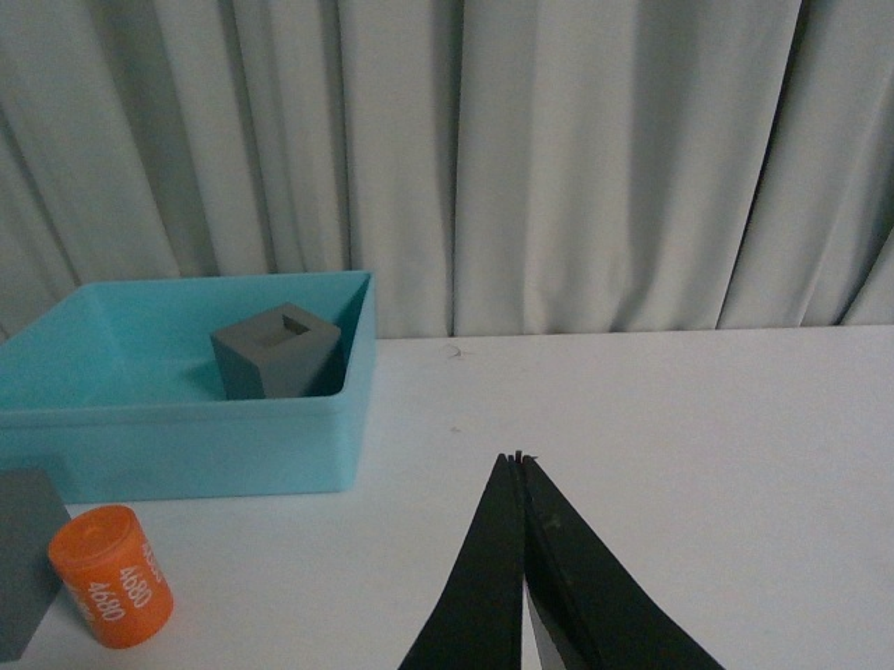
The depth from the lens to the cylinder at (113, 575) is 32.3 centimeters.
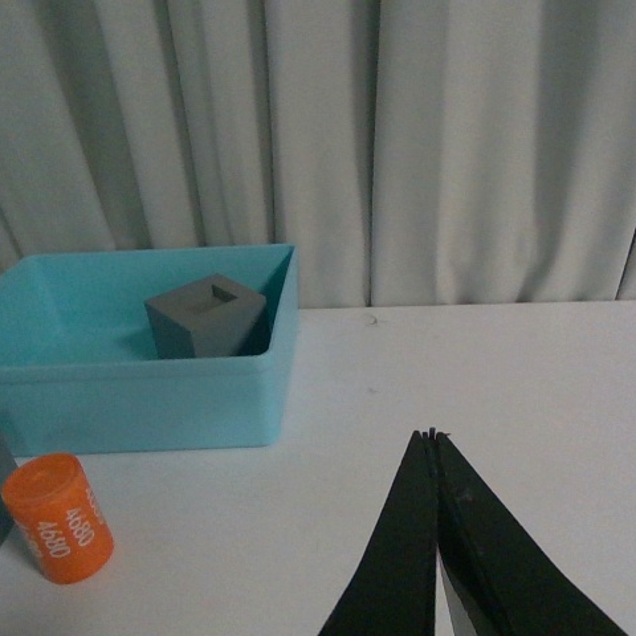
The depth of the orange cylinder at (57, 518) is 33.5 centimeters.
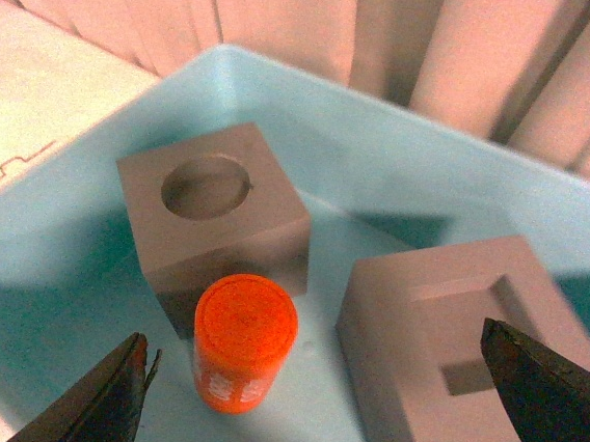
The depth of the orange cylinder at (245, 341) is 17.0 centimeters.
